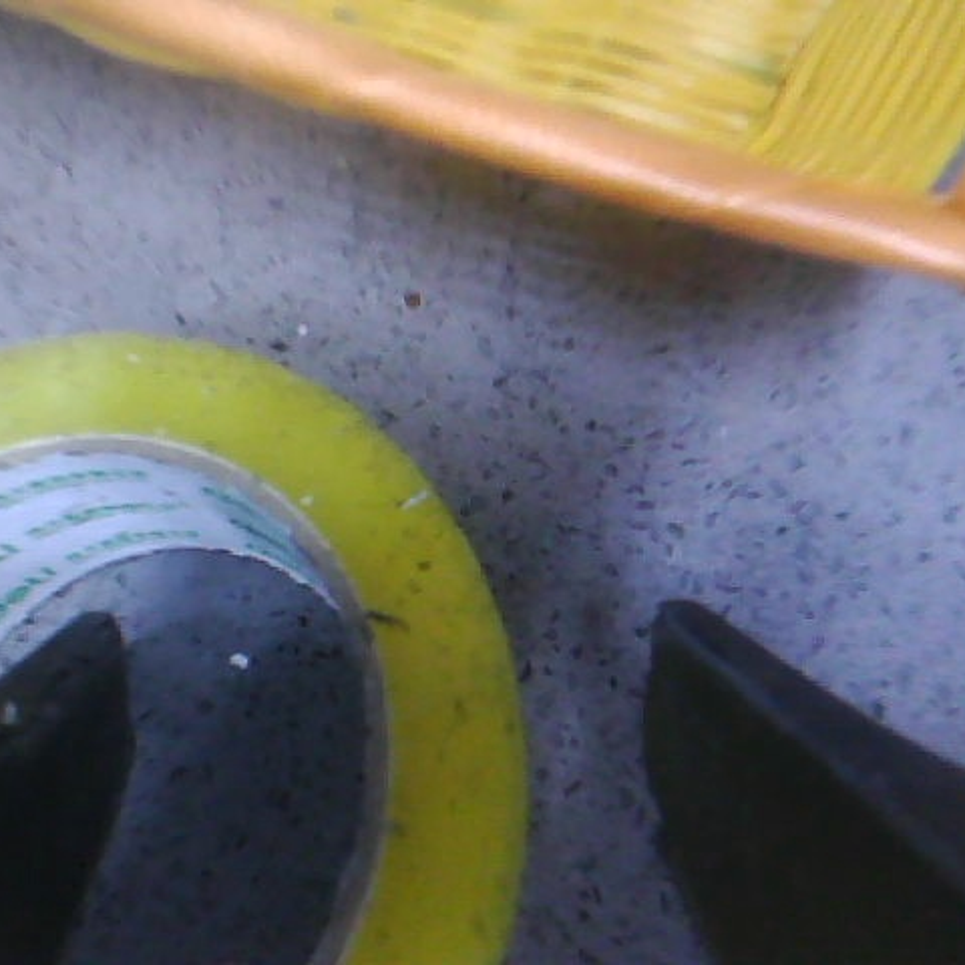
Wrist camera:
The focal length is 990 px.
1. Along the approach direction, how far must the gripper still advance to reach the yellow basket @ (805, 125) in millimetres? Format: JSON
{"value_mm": 72}
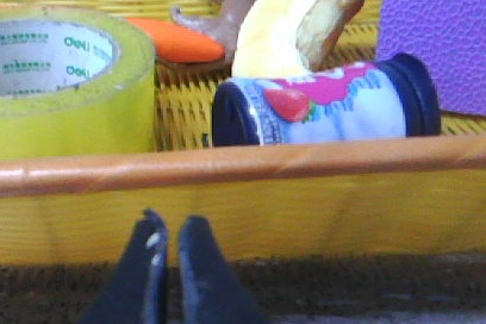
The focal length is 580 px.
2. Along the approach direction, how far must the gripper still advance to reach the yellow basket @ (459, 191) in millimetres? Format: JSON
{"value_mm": 43}
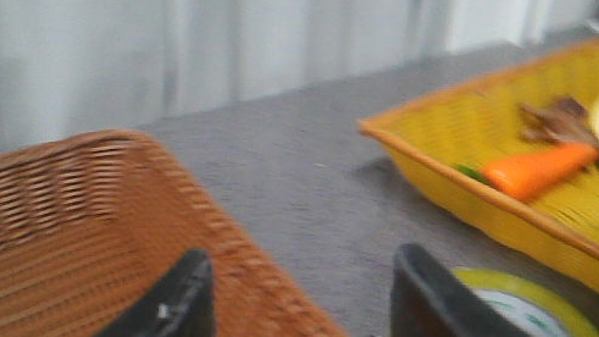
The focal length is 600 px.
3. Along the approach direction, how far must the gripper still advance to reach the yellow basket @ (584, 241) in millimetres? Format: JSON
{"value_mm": 229}
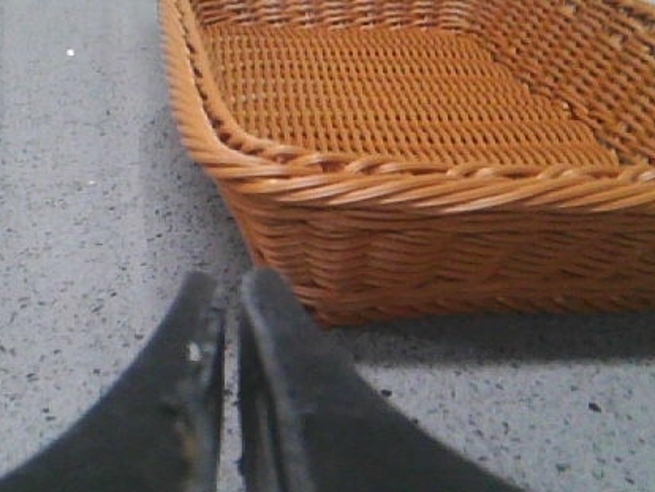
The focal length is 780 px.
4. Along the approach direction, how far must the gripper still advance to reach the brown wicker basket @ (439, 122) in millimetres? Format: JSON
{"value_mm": 252}
